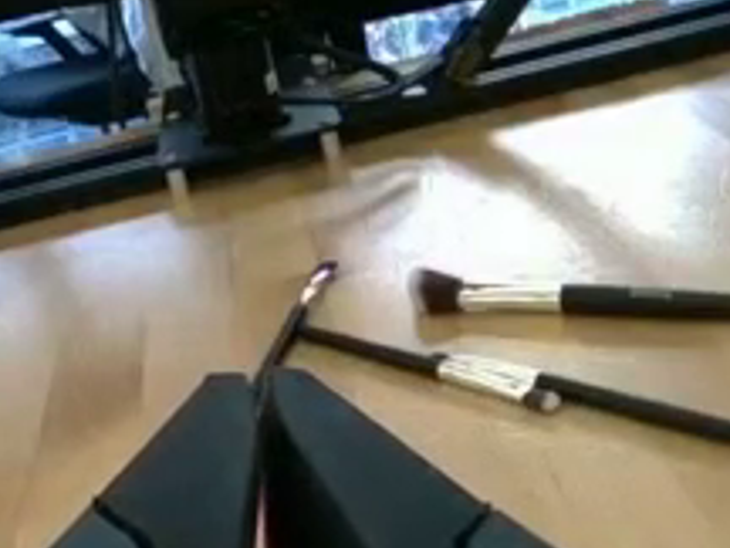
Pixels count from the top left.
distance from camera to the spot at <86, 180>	74.0 centimetres
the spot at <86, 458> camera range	45.4 centimetres
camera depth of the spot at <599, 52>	77.0 centimetres
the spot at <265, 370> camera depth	48.8 centimetres
